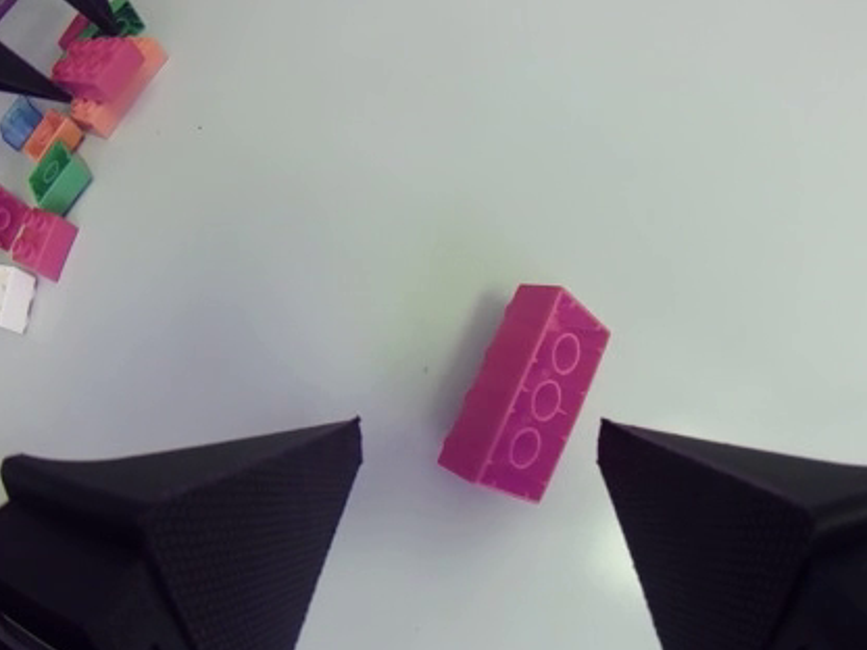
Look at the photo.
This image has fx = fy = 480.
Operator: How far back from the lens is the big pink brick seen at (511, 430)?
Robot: 0.141 m
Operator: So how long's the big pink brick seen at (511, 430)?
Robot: 0.064 m
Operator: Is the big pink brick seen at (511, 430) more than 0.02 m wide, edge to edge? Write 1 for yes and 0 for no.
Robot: 1
